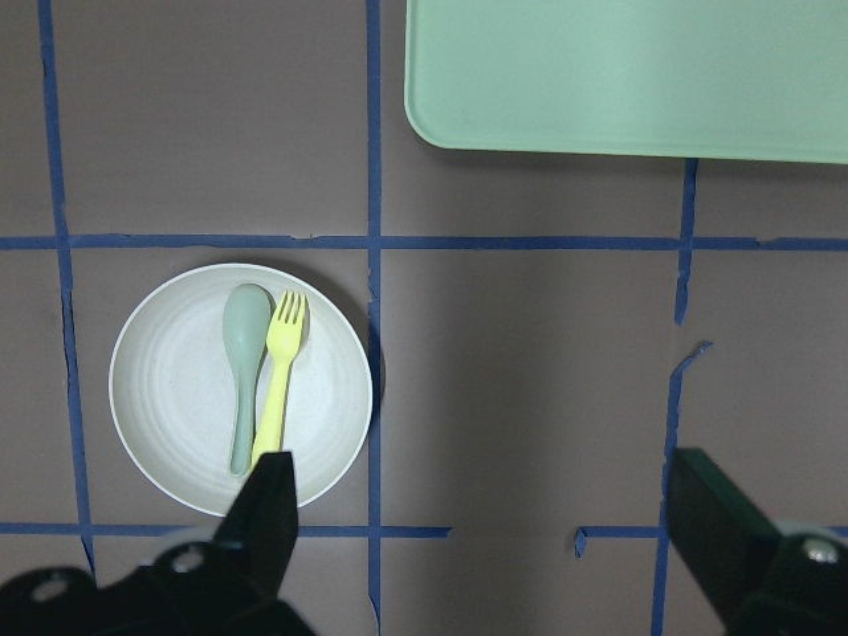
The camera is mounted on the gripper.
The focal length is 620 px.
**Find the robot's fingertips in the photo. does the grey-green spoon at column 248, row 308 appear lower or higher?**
Higher.

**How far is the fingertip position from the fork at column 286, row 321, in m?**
0.332

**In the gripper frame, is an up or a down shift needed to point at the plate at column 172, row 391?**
down

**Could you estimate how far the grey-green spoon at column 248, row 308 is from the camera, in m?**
0.464

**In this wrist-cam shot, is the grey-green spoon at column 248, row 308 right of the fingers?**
No.

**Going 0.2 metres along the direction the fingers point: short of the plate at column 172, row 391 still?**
Yes.

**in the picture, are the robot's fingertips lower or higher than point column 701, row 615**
Higher.

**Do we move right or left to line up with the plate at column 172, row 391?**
left

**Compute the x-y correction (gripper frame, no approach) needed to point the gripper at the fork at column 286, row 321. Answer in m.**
0.129 left and 0.029 down

